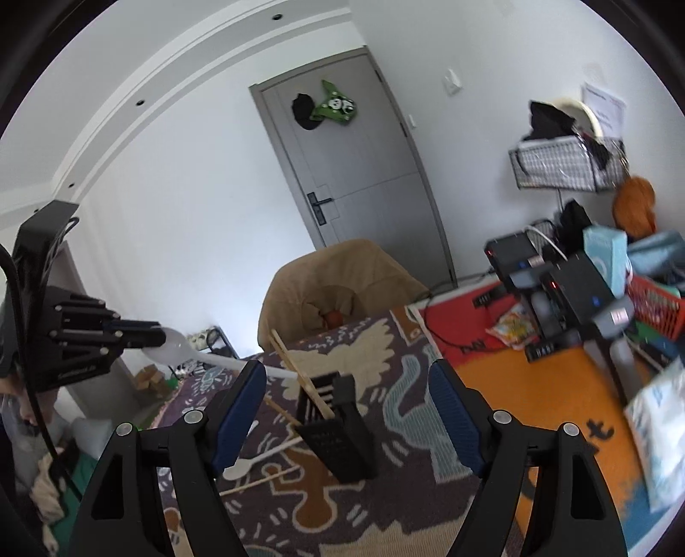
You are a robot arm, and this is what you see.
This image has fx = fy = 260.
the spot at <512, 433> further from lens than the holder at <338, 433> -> No
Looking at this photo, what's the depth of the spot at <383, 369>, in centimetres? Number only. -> 44.8
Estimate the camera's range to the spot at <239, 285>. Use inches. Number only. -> 75.3
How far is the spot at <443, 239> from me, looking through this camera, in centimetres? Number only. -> 177.2
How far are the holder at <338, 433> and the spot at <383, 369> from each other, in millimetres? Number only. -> 233
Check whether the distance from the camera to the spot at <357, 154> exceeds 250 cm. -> No
